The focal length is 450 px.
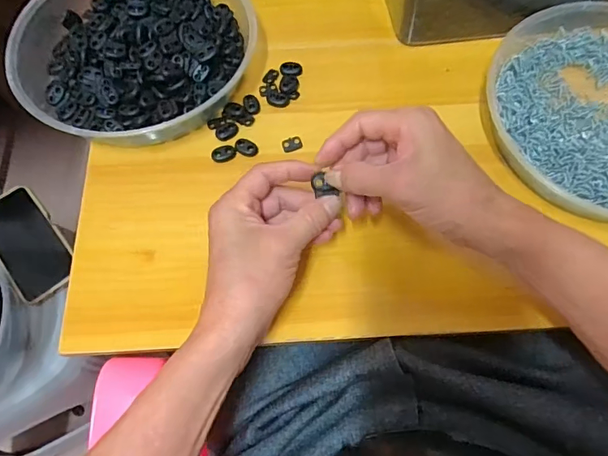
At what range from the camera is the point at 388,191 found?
298mm

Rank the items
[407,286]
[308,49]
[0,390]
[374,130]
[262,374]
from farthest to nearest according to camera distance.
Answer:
[0,390] → [308,49] → [262,374] → [407,286] → [374,130]

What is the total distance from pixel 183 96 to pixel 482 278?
31.0cm

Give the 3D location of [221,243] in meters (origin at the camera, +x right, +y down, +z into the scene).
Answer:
(-0.056, 0.010, 0.307)

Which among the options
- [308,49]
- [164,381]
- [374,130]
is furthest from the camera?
[308,49]

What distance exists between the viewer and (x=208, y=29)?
1.462 feet

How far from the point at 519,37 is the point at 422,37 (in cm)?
9.1

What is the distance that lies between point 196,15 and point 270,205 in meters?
0.239

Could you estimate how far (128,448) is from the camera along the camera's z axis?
0.881ft

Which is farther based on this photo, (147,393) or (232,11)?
(232,11)

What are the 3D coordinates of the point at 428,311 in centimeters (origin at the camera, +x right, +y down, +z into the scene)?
(10.0, 6.7, 36.5)

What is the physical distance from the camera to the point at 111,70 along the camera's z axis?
43.4 cm

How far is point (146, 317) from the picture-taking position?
377 mm

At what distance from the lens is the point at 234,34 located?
1.481 ft

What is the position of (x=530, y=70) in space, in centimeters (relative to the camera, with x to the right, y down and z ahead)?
(22.1, -15.3, 44.1)

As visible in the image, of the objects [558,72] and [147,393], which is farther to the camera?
[558,72]

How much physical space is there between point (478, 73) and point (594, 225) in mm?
178

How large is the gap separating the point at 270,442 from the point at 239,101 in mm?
304

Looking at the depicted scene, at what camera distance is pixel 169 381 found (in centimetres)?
28.2

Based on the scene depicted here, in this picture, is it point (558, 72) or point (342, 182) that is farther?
point (558, 72)

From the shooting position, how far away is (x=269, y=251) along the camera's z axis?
30.5 cm

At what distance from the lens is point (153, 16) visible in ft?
1.470

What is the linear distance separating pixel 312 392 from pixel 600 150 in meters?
0.321
